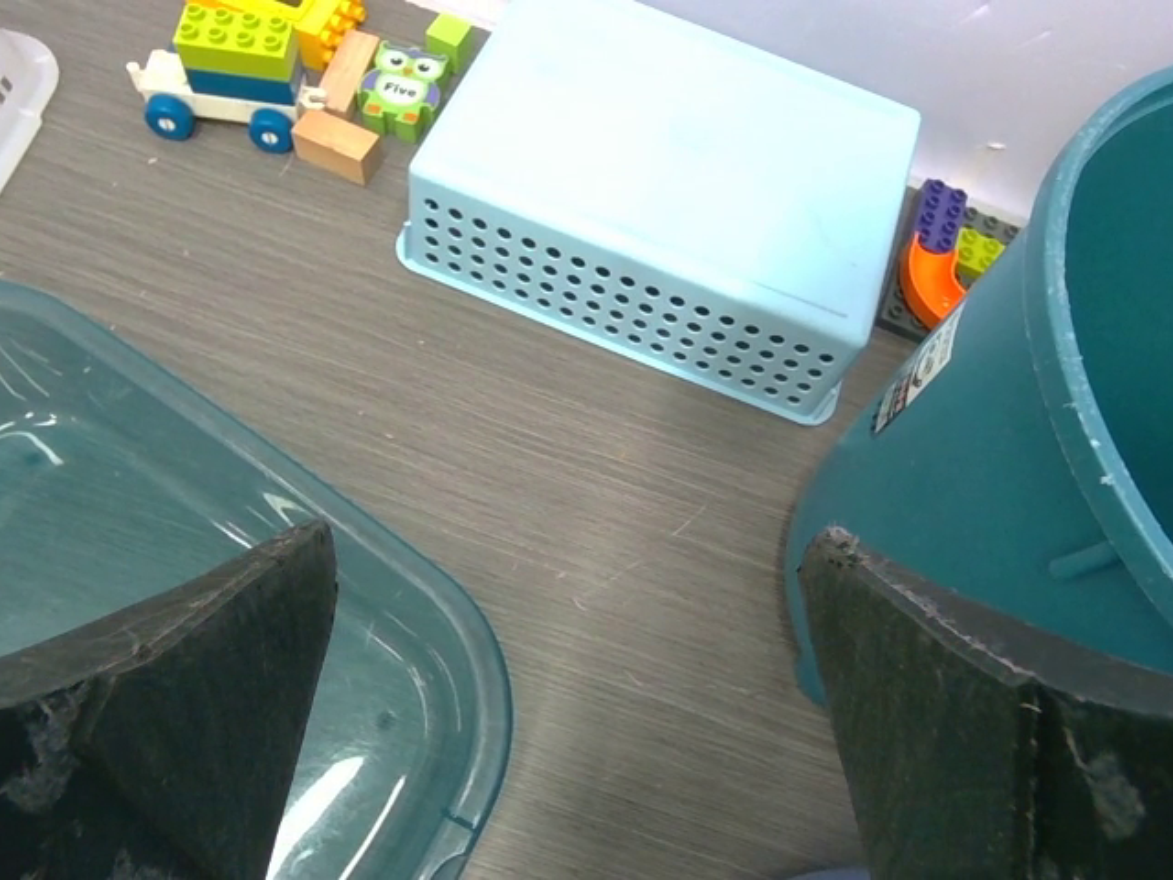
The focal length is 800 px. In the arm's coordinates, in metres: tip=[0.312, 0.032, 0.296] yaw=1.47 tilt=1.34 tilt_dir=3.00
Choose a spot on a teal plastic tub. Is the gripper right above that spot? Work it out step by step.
Teal plastic tub: pixel (1102, 462)
Where the gripper would land: (499, 706)
Gap right in the picture ≈ 0.127 m
Gap up in the picture ≈ 0.028 m
Picture right, in the arm's axes = (cos(yaw), sin(yaw)) = (cos(1.47), sin(1.47)) = (0.101, 0.995)
Picture up, in the arm's axes = (-sin(yaw), cos(yaw)) = (-0.995, 0.101)
Move = gap right × picture right + gap up × picture up = 0.127 × (0.101, 0.995) + 0.028 × (-0.995, 0.101) = (-0.015, 0.129) m
Target = tip + move = (0.312, 0.032) + (-0.015, 0.129) = (0.297, 0.161) m
Length of the move = √((-0.015)² + 0.129²) = 0.130 m
Lined up (within 0.02 m)? 0.130 ≥ 0.02, so no
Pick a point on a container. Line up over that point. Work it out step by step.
Container: pixel (44, 484)
Where the gripper would land: (499, 706)
Gap right in the picture ≈ -0.239 m
Gap up in the picture ≈ 0.119 m
Picture right, in the arm's axes = (cos(yaw), sin(yaw)) = (cos(1.47), sin(1.47)) = (0.101, 0.995)
Picture up, in the arm's axes = (-sin(yaw), cos(yaw)) = (-0.995, 0.101)
Move = gap right × picture right + gap up × picture up = -0.239 × (0.101, 0.995) + 0.119 × (-0.995, 0.101) = (-0.143, -0.226) m
Target = tip + move = (0.312, 0.032) + (-0.143, -0.226) = (0.169, -0.194) m
Length of the move = √((-0.143)² + (-0.226)²) = 0.267 m
Lined up before the move (within 0.02 m)? 0.267 ≥ 0.02, so no
